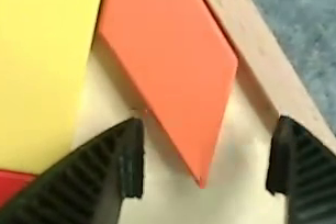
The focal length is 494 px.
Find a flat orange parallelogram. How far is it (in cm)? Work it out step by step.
Pixel: (165, 41)
Edge pixels: (123, 66), (210, 12)
Span in the image = sqrt((210 - 123)**2 + (66 - 12)**2) = 102 px
True span ~ 2.5 cm
Distance from the camera = focal length * true span / span in the image = 494 * 2.5 / 102 = 12.1 cm
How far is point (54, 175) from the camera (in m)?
0.10
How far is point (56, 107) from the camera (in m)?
0.12
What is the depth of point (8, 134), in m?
0.12
